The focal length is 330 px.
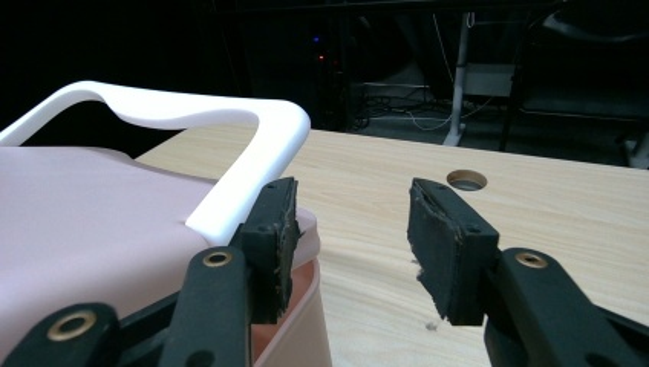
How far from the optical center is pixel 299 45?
155.1 cm

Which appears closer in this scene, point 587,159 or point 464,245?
point 464,245

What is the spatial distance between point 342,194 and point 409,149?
151 mm

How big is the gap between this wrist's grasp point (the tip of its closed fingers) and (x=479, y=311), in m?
0.051

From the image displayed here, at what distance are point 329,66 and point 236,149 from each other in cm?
123.2

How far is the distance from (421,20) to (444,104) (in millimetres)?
520

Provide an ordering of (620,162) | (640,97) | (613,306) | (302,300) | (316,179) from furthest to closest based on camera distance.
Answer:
(620,162)
(640,97)
(316,179)
(613,306)
(302,300)

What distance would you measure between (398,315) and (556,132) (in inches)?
72.07

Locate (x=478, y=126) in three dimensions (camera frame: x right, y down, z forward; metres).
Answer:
(0.859, -0.316, 1.844)

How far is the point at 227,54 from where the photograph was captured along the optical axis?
1491 millimetres

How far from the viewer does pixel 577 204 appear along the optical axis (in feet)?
1.220

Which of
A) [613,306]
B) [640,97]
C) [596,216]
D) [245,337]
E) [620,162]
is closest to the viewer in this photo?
[245,337]

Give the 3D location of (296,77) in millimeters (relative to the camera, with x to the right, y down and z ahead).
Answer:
(-136, -521, 1636)

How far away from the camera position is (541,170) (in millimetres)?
431

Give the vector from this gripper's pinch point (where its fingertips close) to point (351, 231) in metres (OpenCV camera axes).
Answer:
(0.022, 0.049, 0.267)

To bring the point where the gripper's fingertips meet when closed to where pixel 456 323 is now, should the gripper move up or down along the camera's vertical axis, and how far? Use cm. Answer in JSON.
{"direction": "down", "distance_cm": 2.6}

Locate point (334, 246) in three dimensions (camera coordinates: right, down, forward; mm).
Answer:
(11, 70, 362)

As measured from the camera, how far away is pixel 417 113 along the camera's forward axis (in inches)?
81.10

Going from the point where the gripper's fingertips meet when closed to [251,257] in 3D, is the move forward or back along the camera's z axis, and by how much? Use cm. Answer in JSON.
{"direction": "back", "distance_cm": 3.9}

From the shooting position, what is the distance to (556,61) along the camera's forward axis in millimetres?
1015

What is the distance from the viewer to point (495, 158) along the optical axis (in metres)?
0.468

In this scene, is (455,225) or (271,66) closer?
(455,225)

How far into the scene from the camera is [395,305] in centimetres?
29.5

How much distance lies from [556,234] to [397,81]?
2.052 metres

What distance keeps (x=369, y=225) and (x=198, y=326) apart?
340 millimetres

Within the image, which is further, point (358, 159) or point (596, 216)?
point (358, 159)

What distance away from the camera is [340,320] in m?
0.289
